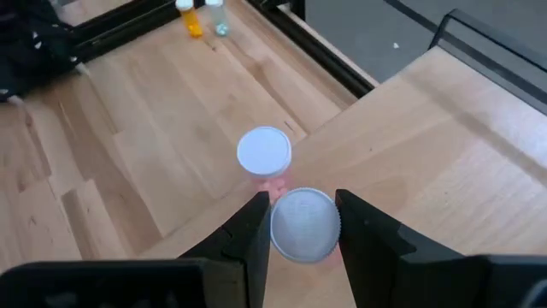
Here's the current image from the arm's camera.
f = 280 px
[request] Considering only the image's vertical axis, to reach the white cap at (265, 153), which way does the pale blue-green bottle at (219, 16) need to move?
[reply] Down
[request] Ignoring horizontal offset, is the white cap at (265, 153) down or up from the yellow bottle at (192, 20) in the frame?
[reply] Down
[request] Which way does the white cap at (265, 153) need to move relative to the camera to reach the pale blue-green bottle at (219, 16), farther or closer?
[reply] Farther
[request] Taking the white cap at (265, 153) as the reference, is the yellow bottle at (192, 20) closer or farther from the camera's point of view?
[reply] Farther
